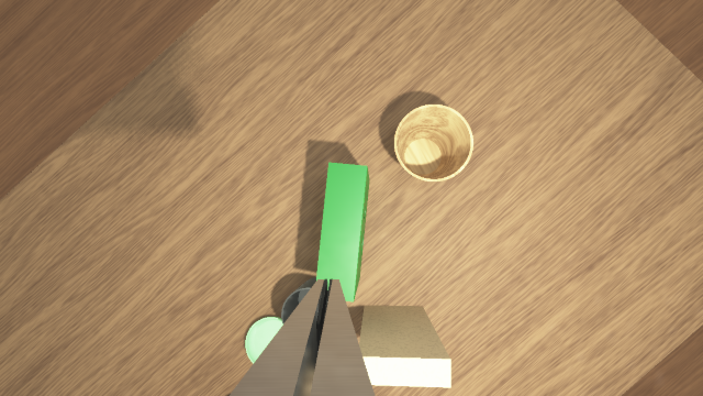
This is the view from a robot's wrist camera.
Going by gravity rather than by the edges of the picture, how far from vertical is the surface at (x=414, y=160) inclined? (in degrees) Approximately 90 deg.
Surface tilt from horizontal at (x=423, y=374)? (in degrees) Approximately 0 deg.
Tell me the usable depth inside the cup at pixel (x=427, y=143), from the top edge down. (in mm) Approximately 97mm.
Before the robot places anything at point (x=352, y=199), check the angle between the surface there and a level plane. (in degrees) Approximately 0 deg.
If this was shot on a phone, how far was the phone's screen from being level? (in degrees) Approximately 5 deg.
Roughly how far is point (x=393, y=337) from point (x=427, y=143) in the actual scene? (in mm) Approximately 283mm.
